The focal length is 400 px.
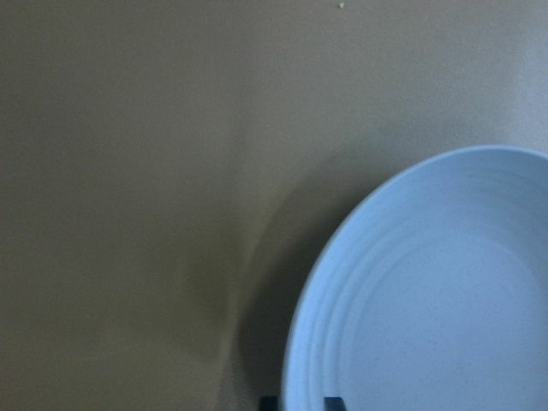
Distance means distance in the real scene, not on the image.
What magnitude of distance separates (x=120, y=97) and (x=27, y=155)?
43mm

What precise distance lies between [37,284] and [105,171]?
2.10 inches

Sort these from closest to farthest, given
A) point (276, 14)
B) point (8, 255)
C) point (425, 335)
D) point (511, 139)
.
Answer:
point (8, 255) < point (276, 14) < point (425, 335) < point (511, 139)

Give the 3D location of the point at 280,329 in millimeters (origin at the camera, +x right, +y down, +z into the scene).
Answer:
(3, 59, 194)

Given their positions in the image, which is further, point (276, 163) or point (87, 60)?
point (276, 163)

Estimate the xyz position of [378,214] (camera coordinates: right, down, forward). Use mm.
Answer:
(49, 3, 189)

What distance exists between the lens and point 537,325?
234 millimetres

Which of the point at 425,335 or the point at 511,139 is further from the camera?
the point at 511,139

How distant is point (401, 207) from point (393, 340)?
69 mm

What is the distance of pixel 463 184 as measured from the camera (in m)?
0.203

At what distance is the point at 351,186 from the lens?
20.3cm

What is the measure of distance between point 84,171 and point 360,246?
0.415 feet

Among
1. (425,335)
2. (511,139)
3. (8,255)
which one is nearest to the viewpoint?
(8,255)

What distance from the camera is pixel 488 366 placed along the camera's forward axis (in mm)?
226

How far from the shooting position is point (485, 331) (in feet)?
0.736

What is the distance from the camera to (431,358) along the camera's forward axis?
0.213 meters

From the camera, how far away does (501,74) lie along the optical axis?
0.749ft

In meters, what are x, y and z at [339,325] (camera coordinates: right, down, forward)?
(0.031, 0.057, 0.192)

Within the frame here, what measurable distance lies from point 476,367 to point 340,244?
11.8 cm

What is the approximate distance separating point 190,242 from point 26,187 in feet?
0.226

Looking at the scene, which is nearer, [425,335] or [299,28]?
[299,28]

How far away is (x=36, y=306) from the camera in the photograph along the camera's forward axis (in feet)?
0.530

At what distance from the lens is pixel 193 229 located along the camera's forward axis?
17.9cm
